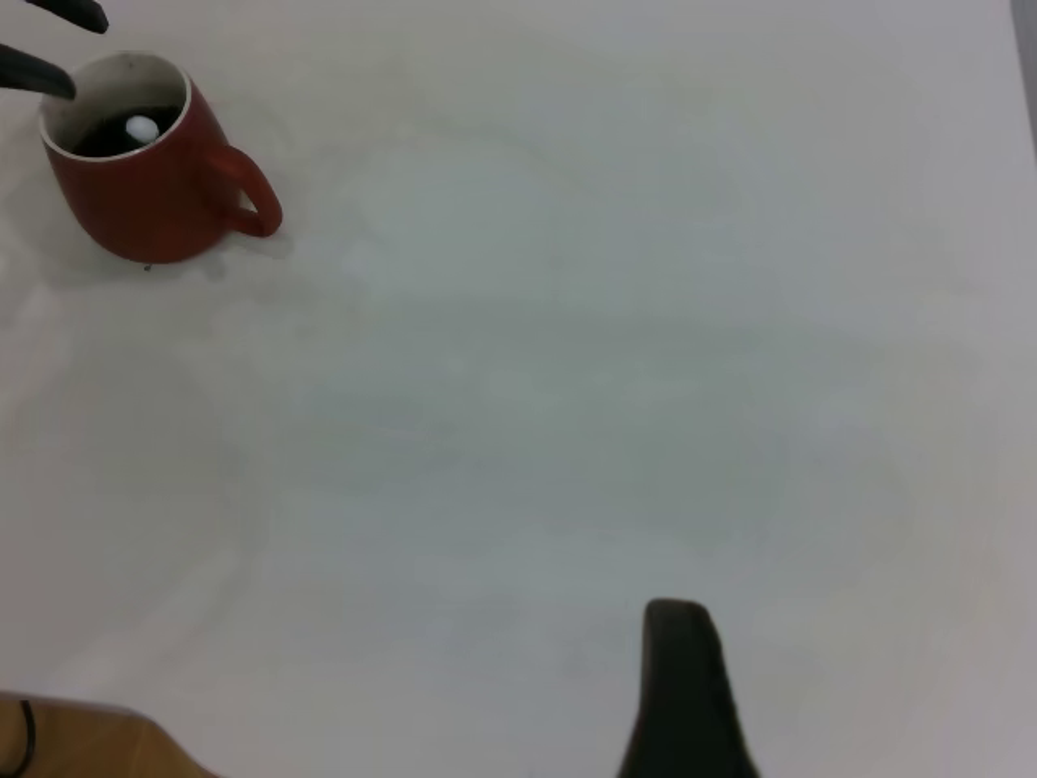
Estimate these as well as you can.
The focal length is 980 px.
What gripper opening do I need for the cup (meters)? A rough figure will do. 0.10 metres
